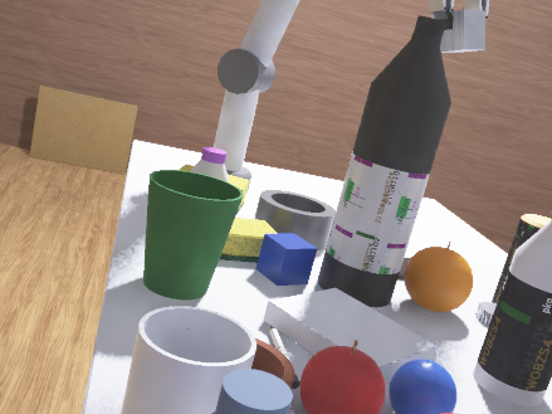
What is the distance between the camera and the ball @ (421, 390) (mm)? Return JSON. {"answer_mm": 479}
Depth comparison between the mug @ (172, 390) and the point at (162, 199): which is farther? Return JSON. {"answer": "point at (162, 199)"}
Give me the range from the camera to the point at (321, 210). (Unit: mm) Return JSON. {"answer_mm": 898}
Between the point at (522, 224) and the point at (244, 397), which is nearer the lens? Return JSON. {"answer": "point at (244, 397)"}
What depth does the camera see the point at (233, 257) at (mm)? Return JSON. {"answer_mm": 748}
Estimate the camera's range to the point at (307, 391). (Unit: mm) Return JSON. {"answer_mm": 459}
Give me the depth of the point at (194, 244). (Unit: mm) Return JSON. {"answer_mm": 598}
